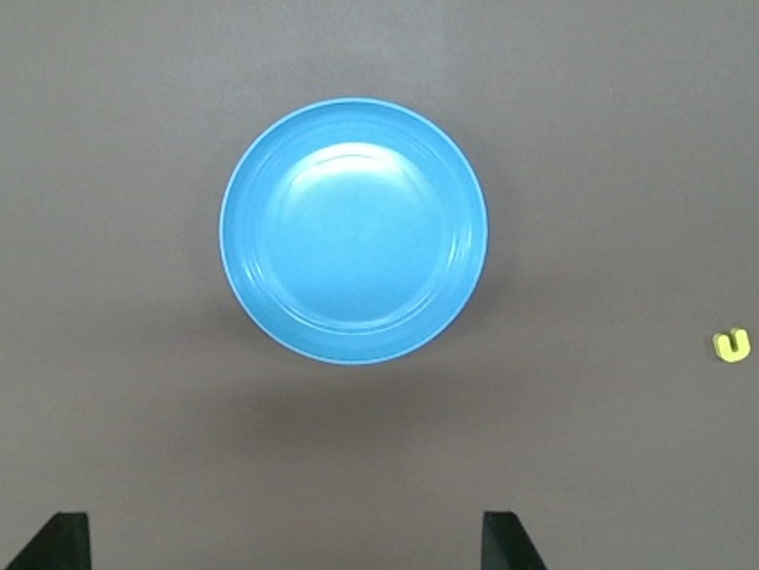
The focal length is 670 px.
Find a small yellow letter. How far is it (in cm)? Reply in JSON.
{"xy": [730, 349], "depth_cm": 52.3}
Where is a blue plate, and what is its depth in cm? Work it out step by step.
Pixel: (352, 208)
Edges: (220, 230), (486, 230)
Apparent span = 486 - 220 = 266 px
True span ~ 19.7 cm
Distance from the camera = focal length * true span / apparent span = 670 * 19.7 / 266 = 49.6 cm
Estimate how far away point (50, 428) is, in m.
0.545
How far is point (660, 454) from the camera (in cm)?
53.9
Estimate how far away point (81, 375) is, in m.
0.537
